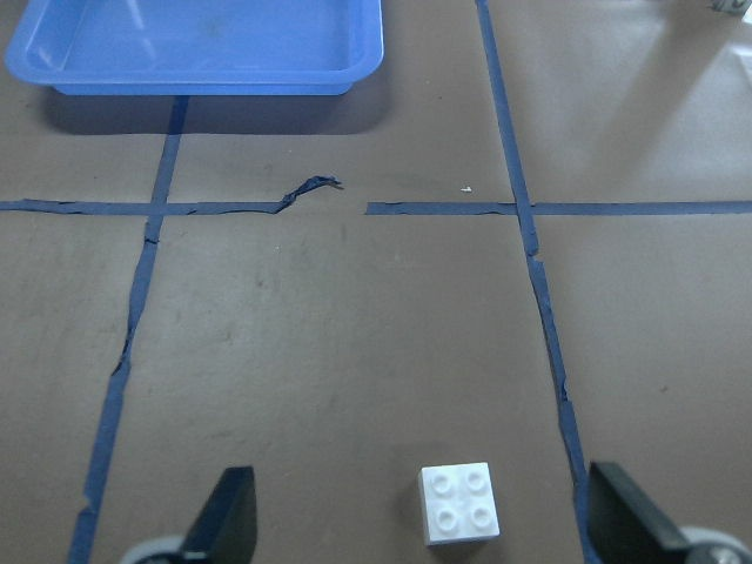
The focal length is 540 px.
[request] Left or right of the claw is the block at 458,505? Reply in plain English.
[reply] Relative to my fingers, the block at 458,505 is on my right.
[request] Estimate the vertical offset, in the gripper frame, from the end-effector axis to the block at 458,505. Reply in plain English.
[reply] In the gripper frame, the vertical correction needed to align with the block at 458,505 is 5.1 centimetres down.
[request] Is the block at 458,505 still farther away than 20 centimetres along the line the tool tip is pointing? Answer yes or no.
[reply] no
